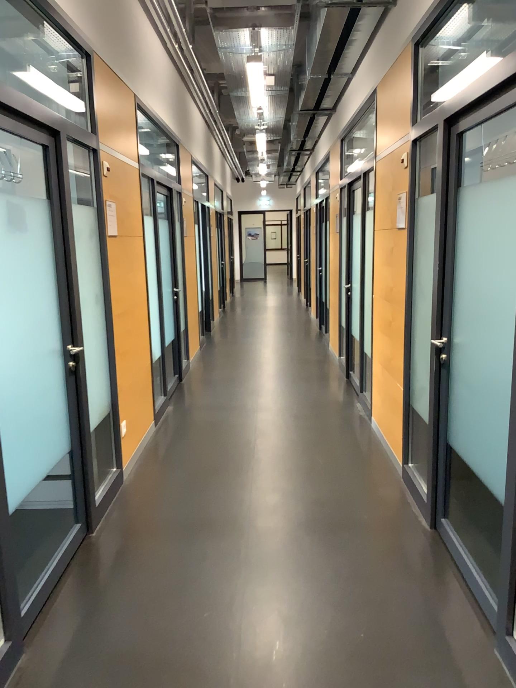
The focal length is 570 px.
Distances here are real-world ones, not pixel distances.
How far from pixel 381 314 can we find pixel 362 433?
0.97 m

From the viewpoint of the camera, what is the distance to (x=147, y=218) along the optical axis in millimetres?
4570

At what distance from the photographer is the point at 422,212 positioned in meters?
2.81

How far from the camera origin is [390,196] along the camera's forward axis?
3.82 metres

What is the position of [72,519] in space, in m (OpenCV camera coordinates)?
(-0.98, 0.97, 3.05)

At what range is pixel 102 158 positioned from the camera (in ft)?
11.1

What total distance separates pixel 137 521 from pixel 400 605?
148cm

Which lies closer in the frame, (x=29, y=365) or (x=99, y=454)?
(x=29, y=365)

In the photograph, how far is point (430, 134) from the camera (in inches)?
108

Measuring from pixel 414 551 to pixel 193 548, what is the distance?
109 cm

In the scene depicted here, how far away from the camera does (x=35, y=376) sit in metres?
2.46

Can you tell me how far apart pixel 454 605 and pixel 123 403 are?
8.23 ft

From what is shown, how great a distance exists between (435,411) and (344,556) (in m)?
0.85

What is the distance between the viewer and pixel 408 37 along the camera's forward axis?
3.44 m

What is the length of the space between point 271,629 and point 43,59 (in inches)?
145

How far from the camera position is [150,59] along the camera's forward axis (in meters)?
4.87

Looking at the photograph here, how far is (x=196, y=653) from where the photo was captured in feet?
7.07

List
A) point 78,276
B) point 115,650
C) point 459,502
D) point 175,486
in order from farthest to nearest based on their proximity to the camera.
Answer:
point 175,486 > point 459,502 > point 78,276 > point 115,650

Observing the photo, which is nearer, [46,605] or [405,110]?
[46,605]

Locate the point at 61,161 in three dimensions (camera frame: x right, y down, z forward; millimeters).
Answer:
(-940, -844, 2758)

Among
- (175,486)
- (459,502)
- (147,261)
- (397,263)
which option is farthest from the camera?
(147,261)

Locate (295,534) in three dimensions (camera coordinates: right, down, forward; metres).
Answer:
(0.20, 1.03, 2.99)

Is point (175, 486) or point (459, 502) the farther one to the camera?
point (175, 486)
